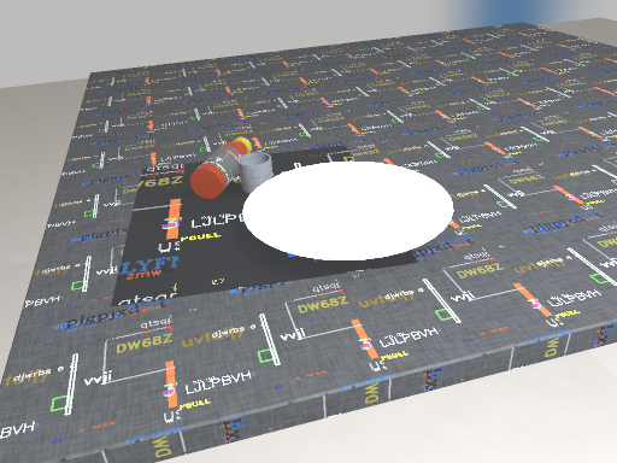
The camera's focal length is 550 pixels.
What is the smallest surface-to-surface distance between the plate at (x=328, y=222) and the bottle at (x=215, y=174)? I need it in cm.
4.8 cm

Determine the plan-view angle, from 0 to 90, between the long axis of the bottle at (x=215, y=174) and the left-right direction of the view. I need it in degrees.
75°

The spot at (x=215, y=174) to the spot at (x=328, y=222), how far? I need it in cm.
16.3 cm

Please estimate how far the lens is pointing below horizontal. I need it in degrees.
30°

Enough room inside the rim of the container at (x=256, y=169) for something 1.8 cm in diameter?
Yes

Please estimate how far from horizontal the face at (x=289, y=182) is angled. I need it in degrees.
22°

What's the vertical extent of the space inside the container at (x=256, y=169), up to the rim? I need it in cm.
3.8 cm

